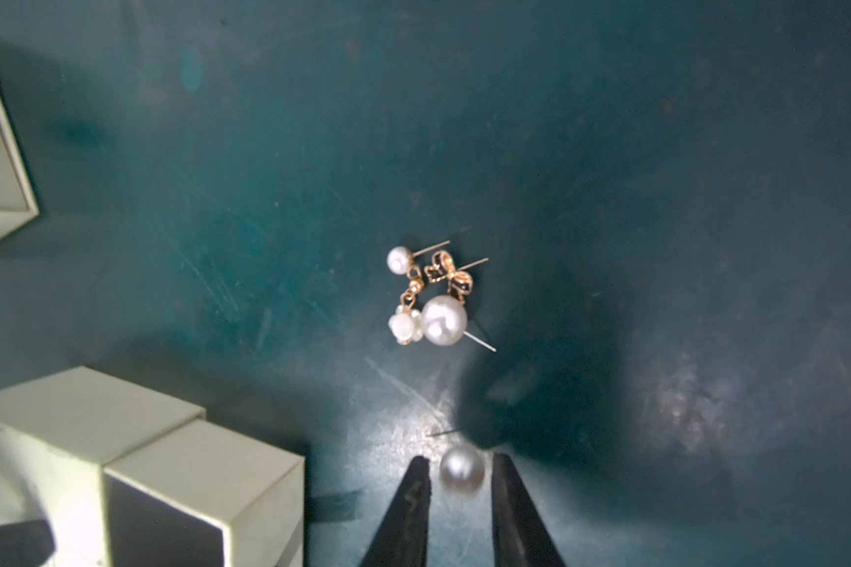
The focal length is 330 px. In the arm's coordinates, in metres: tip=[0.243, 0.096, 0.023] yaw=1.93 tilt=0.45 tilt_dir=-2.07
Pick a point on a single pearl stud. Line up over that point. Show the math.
Single pearl stud: pixel (461, 470)
Spot straight below the gripper: (462, 448)
Error right in the image ≈ 0.000 m
Error up in the image ≈ -0.008 m
Image right, in the arm's axes = (cos(yaw), sin(yaw)) = (cos(1.93), sin(1.93)) = (-0.352, 0.936)
Image up, in the arm's axes = (-sin(yaw), cos(yaw)) = (-0.936, -0.352)
Move = error right × image right + error up × image up = 0.000 × (-0.352, 0.936) + (-0.008) × (-0.936, -0.352) = (0.007, 0.003) m
Goal = tip + move = (0.243, 0.096) + (0.007, 0.003) = (0.250, 0.099) m
Length of the move = √(0.007² + 0.003²) = 0.008 m
Lined up before the move (within 0.02 m)? 0.008 < 0.02, so yes
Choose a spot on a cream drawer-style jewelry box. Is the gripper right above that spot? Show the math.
Cream drawer-style jewelry box: pixel (177, 485)
Spot straight below the gripper: (462, 448)
Error right in the image ≈ -0.086 m
Error up in the image ≈ -0.009 m
Image right, in the arm's axes = (cos(yaw), sin(yaw)) = (cos(1.93), sin(1.93)) = (-0.352, 0.936)
Image up, in the arm's axes = (-sin(yaw), cos(yaw)) = (-0.936, -0.352)
Move = error right × image right + error up × image up = -0.086 × (-0.352, 0.936) + (-0.009) × (-0.936, -0.352) = (0.039, -0.077) m
Goal = tip + move = (0.243, 0.096) + (0.039, -0.077) = (0.282, 0.019) m
Length of the move = √(0.039² + (-0.077)²) = 0.086 m
Lined up (within 0.02 m)? 0.086 ≥ 0.02, so no
